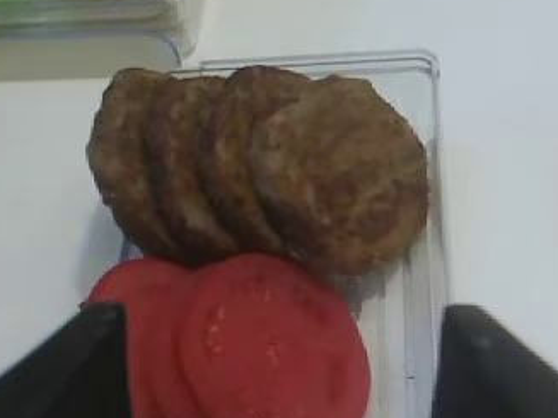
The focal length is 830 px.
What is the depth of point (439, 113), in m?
0.401
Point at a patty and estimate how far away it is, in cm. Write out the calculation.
Pixel: (338, 161)
Opposite edges: (299, 100), (391, 260)
Size in pixels = √((391 − 299)² + (260 − 100)²) = 185 px
Actual size ≈ 7.9 cm
Distance from the camera = focal length × actual size ÷ size in pixels = 830 × 7.9 ÷ 185 = 35.4 cm
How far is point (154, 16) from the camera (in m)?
0.451
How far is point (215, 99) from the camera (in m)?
0.361
